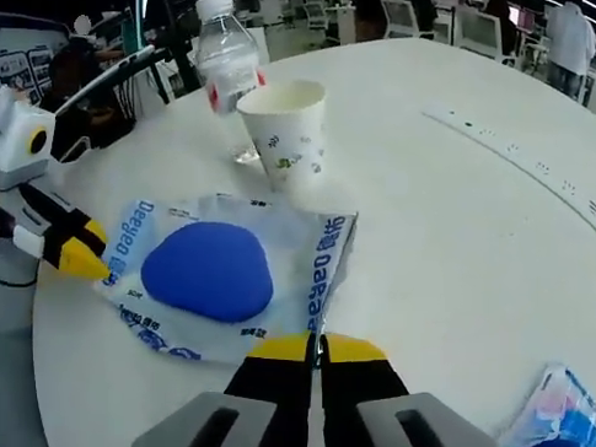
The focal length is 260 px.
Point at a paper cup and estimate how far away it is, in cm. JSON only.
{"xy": [300, 150], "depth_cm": 18.7}
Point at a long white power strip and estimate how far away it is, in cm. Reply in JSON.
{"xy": [508, 150], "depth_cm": 23.9}
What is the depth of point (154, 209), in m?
0.211
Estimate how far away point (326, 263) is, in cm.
15.8
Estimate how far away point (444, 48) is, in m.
0.633
